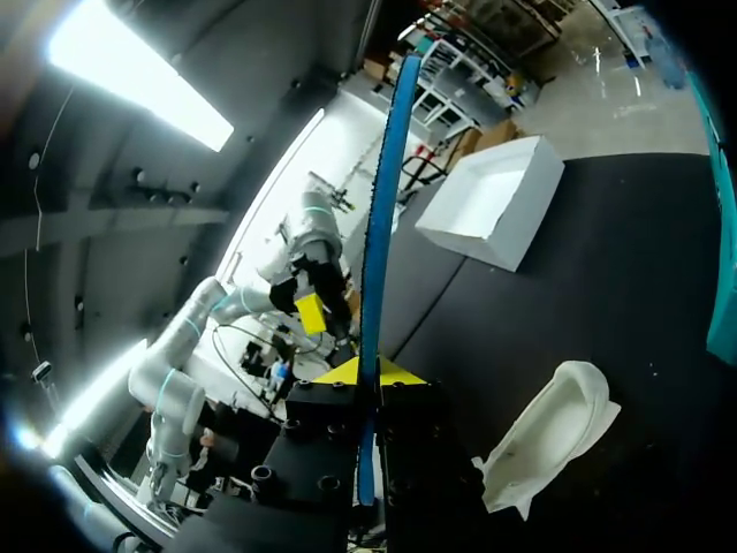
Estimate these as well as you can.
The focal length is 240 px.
closer to camera: the spot at pixel (271, 78) or the spot at pixel (251, 128)? the spot at pixel (271, 78)
Where along the depth axis is the spot at pixel (314, 143), counting from the camera? Use centimetres. The camera is 434 cm from the spot at pixel (314, 143).
Identify the one closer to the camera: the spot at pixel (448, 250) or the spot at pixel (328, 432). Looks like the spot at pixel (328, 432).
Which one is more distant from the lens: the spot at pixel (342, 105) or the spot at pixel (200, 153)? The spot at pixel (342, 105) is more distant.
How far does the spot at pixel (314, 143) sit from the spot at pixel (271, 78)? Use centimetres. Close to 167 cm.
How far is the spot at pixel (328, 432) to the spot at pixel (448, 250)? Use centimetres. That's roughly 68 cm.
